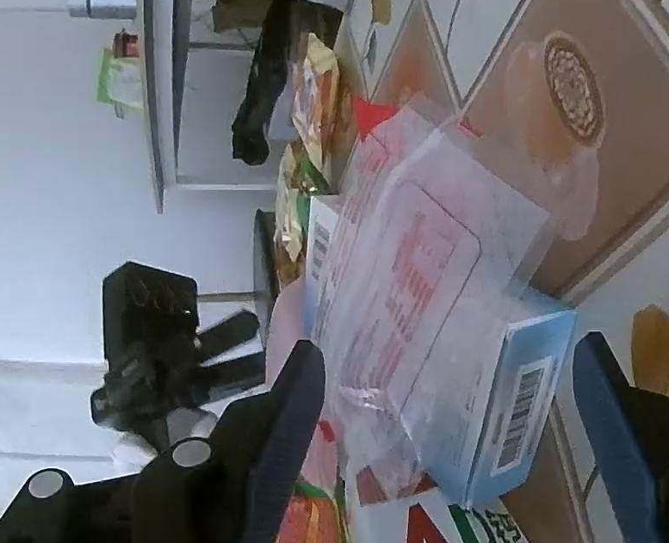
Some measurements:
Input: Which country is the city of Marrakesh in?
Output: Marrakesh is in Morocco.
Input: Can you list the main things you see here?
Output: There are boxes with barcodes, a clear plastic bag with red print, colourful packets, a tiled surface, black gripper fingers and another black robotic gripper.
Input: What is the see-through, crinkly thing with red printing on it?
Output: A plastic bag
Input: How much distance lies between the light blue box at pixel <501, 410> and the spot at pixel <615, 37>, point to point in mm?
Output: 112
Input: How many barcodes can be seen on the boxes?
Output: Two
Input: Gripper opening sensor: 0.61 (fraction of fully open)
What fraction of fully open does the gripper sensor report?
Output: 0.61 of fully open
